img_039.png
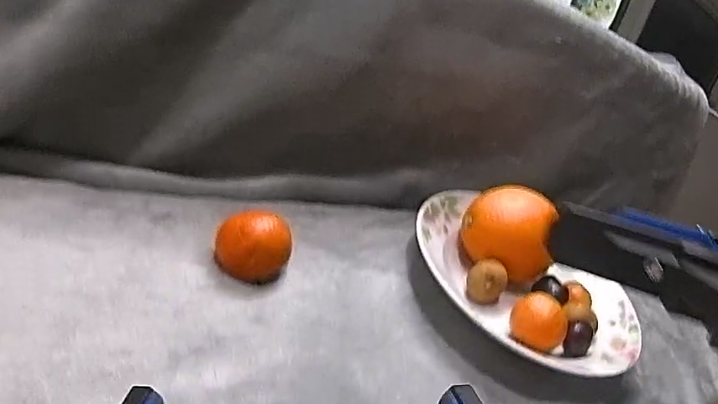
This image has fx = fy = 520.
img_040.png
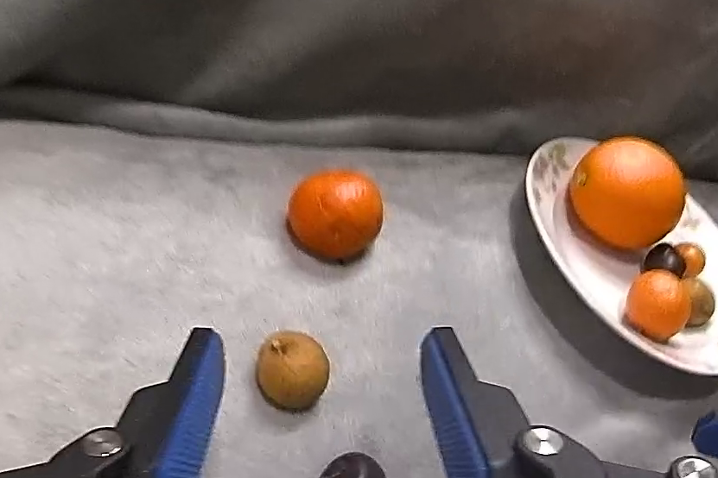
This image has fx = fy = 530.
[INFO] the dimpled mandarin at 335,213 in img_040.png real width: 41 mm
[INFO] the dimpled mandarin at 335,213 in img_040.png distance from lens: 216 mm
